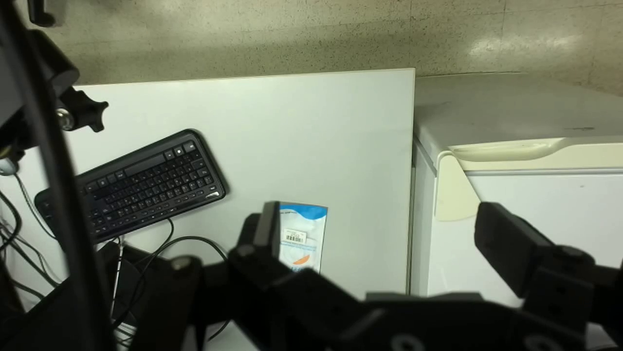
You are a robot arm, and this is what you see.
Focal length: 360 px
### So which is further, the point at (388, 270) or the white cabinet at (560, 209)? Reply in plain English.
The point at (388, 270) is deeper.

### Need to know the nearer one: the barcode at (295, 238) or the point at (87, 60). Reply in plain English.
It's the barcode at (295, 238).

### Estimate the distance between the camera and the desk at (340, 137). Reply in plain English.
It's about 70.5 centimetres away.

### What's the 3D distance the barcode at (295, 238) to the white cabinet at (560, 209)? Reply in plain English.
About 49.8 centimetres, straight-line.

